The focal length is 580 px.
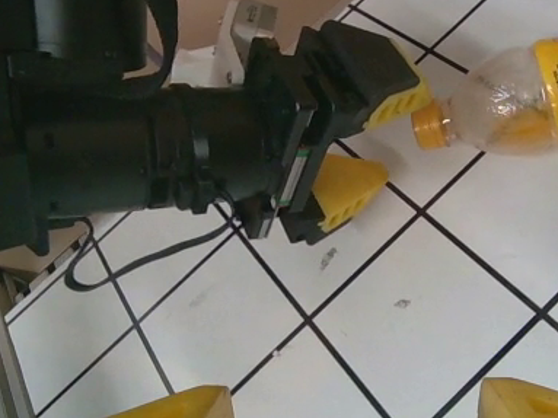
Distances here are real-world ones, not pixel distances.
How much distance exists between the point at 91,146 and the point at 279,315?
0.606 ft

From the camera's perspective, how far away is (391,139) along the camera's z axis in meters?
0.41

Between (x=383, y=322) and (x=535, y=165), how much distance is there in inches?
5.31

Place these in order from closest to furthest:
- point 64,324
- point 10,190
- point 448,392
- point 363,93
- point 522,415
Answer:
point 522,415, point 10,190, point 363,93, point 448,392, point 64,324

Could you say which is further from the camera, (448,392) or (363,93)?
(448,392)

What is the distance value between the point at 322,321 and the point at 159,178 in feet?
0.51

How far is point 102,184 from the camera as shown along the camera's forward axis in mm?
247

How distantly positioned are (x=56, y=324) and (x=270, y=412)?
21.6 cm

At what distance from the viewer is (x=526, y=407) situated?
0.246 ft

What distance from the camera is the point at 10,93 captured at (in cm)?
21.7

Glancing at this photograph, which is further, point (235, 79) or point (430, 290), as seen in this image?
point (430, 290)

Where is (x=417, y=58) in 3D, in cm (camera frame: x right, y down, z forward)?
(10.7, -11.6, 43.3)

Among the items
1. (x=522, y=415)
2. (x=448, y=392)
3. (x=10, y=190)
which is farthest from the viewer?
(x=448, y=392)

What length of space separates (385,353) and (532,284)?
92 mm

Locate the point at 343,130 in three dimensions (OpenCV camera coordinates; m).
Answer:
(0.030, -0.037, 0.267)

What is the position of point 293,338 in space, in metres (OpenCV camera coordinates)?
(0.010, 0.082, 0.366)

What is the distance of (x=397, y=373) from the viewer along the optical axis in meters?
0.32

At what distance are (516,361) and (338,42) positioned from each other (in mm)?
189

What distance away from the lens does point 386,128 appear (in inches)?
16.27

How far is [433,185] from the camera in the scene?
370 millimetres

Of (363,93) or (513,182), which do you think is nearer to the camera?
(363,93)

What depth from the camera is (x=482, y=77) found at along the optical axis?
32.7 cm

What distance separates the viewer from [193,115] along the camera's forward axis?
0.26 m
